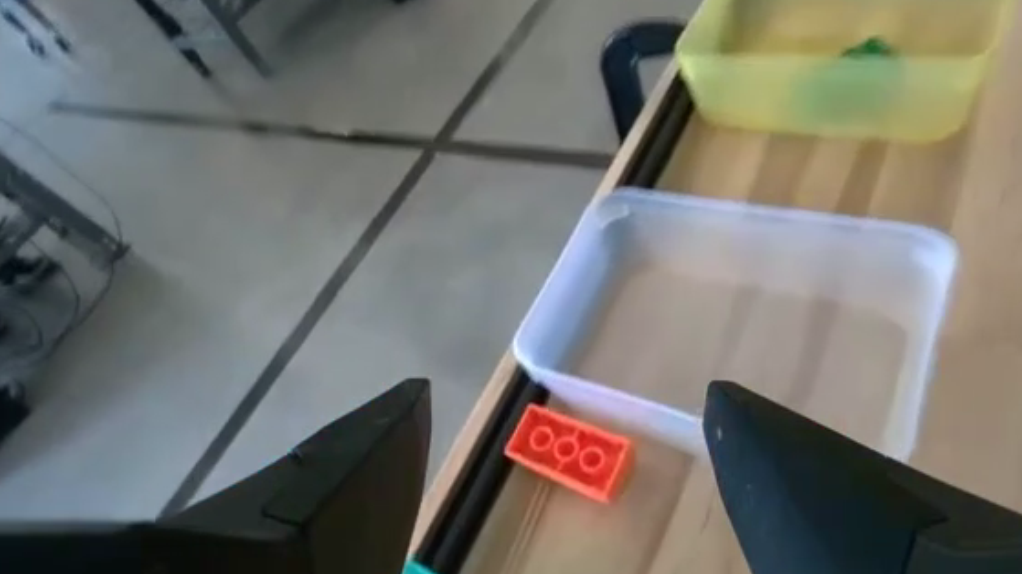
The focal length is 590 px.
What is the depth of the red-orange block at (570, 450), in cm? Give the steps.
Actual size ≈ 3.5 cm
Endpoints: (556, 481), (583, 423)
Size in pixels = √((583 - 556)² + (481 - 423)²) = 64 px
Depth = focal length · actual size / size in pixels = 590 · 3.5 / 64 = 32.3 cm
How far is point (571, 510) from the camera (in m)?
0.322
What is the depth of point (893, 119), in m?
0.371
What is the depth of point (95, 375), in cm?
211.4
